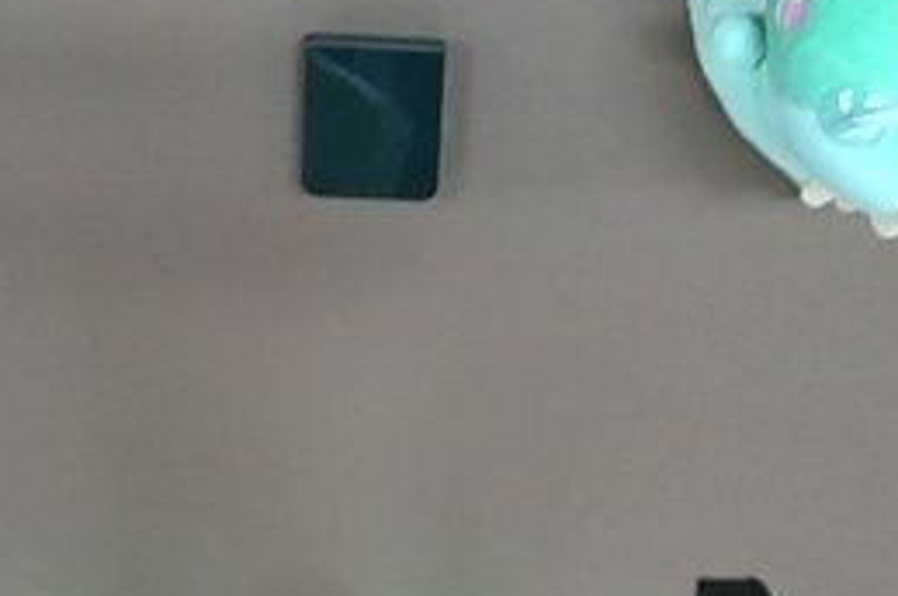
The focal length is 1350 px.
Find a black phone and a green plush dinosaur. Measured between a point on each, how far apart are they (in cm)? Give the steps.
Black phone: at (376, 123), depth: about 68.3 cm
Green plush dinosaur: at (875, 64), depth: about 50.9 cm
Offset in the image plane: about 19.3 cm
Depth offset = 68.3 - 50.9 = 17.4 cm
Straight-line distance = sqrt(offset in the image plane^2 + depth offset^2) = sqrt(19.3^2 + 17.4^2) = 26.0 cm
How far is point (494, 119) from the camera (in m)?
0.697
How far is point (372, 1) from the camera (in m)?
0.684
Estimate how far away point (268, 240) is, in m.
0.716
